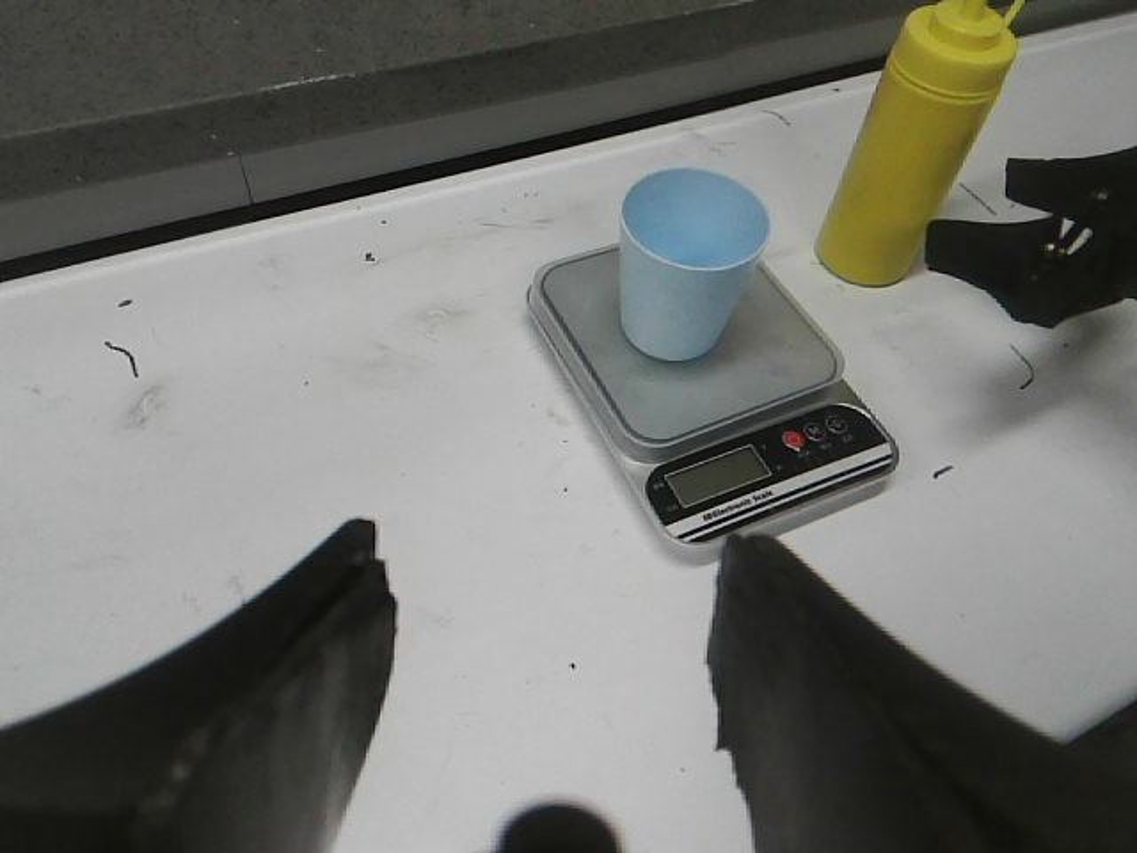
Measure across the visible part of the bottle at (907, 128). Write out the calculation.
Actual span ≈ 6.0 cm
Endpoints: (870, 111), (965, 154)
Span in the image = √((965 − 870)² + (154 − 111)²) = 104 px
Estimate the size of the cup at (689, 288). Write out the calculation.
Actual span ≈ 10.0 cm
Endpoints: (685, 359), (698, 169)
Span in the image = √((698 − 685)² + (359 − 169)²) = 190 px
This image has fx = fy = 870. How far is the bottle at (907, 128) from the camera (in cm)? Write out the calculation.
Depth = focal length × actual span / span in the image = 870 × 6.0 / 104 = 50.2 cm
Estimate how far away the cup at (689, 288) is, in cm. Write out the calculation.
Depth = focal length × actual span / span in the image = 870 × 10.0 / 190 = 45.8 cm
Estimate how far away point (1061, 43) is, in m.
0.813
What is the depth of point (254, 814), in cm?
7.6
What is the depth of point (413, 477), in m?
0.468
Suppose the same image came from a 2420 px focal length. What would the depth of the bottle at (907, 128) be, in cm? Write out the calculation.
Depth = focal length × actual span / span in the image = 2420 × 6.0 / 104 = 139.6 cm
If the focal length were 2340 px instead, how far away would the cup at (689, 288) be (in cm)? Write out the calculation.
Depth = focal length × actual span / span in the image = 2340 × 10.0 / 190 = 123.2 cm
